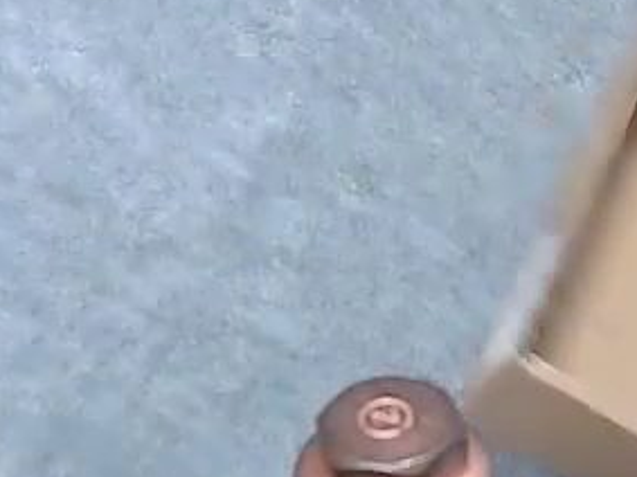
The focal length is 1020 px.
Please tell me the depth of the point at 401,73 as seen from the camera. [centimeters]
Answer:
Estimated at 43.4 cm.
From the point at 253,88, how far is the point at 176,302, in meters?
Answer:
Roughly 0.097 m in a straight line.
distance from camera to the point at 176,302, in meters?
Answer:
Around 0.370 m.
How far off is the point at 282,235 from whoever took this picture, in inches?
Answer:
That's 15.4 in.
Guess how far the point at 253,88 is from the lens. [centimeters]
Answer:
Roughly 41.6 cm.
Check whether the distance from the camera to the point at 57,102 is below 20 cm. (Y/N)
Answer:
N
